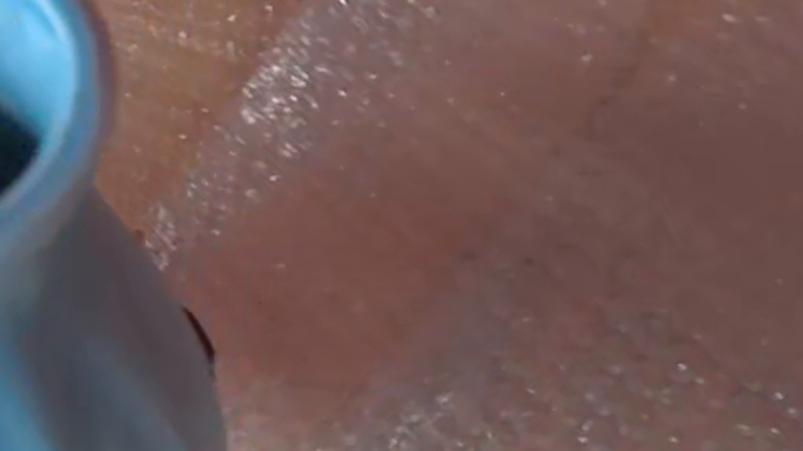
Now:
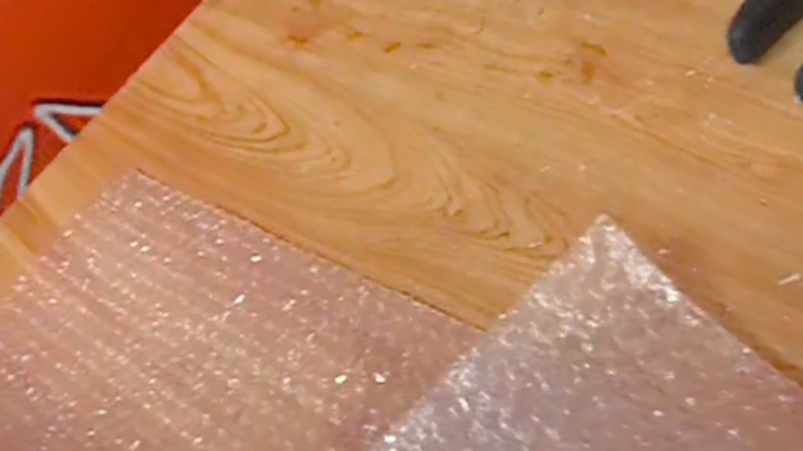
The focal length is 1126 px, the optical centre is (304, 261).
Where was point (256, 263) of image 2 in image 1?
out of view
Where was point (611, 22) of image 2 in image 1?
out of view
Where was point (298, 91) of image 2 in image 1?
out of view
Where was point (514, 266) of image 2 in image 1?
out of view
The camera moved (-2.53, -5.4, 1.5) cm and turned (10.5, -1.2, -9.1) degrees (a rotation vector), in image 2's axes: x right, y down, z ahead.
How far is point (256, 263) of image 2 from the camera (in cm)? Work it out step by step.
In image 1: out of view, so can't triangulate
Depth: about 51.7 cm
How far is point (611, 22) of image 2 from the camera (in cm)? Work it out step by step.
In image 1: out of view, so can't triangulate
Depth: about 49.2 cm
